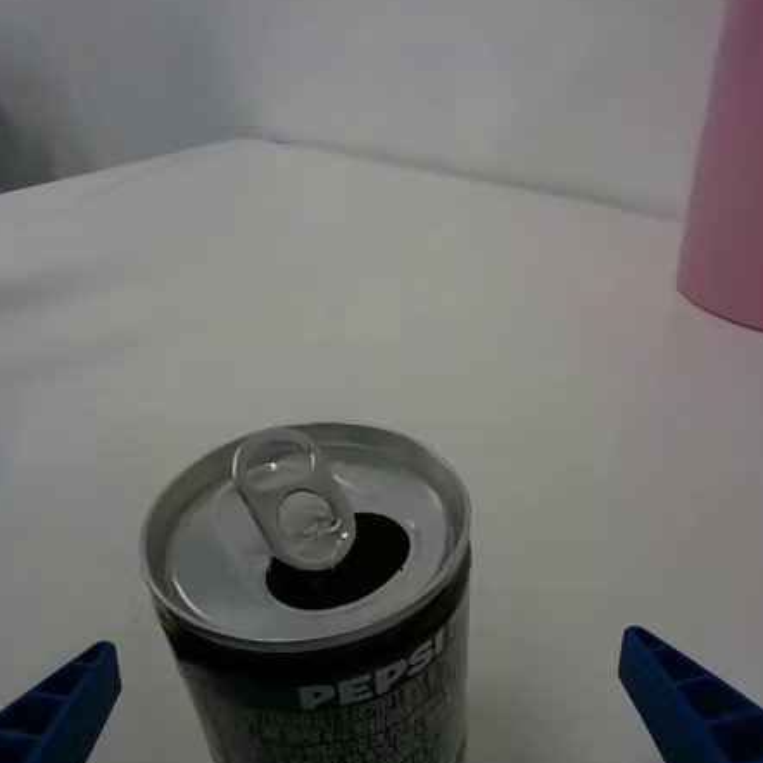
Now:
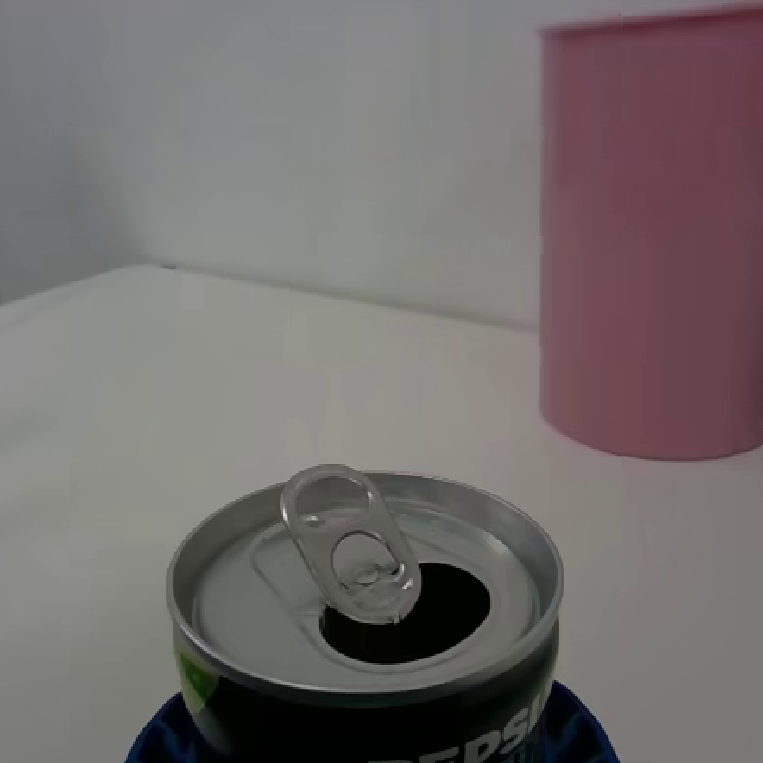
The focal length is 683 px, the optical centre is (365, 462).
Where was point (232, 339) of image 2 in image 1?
[342, 208]
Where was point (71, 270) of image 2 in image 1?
[179, 144]
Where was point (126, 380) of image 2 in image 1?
[234, 237]
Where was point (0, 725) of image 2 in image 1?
[107, 511]
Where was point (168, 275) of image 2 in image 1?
[277, 151]
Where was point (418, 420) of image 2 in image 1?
[538, 289]
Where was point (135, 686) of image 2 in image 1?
hidden
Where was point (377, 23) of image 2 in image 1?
out of view
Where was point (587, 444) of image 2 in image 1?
[727, 322]
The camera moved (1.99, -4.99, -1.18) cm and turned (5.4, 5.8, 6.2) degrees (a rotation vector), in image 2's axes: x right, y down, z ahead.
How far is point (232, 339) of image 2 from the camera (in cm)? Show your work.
Same point in image 1: (342, 208)
Lens distortion: small
With the camera's turn undone = (342, 208) rotated by (-5.4, -5.8, -6.2) degrees = (251, 284)
Shift in y = 284 - 339 = -55 px
Pixels from centre = 284 - 462 = -178 px
Depth = (focal length * move down - pixels from centre * move ahead) / shift = (683 * (-4.99) - (-178) * (-1.18)) / (-55) = (-3408.17 - 210.04) / (-55) = -3618.21 / (-55) = 65.8 cm
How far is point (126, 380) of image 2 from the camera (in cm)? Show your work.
Same point in image 1: (234, 237)
Lens distortion: small
With the camera's turn undone = (234, 237) rotated by (-5.4, -5.8, -6.2) degrees = (145, 320)
Shift in y = 320 - 380 = -60 px
Pixels from centre = 320 - 462 = -142 px
Depth = (focal length * move down - pixels from centre * move ahead) / shift = (683 * (-4.99) - (-142) * (-1.18)) / (-60) = (-3408.17 - 167.56) / (-60) = -3575.73 / (-60) = 59.6 cm
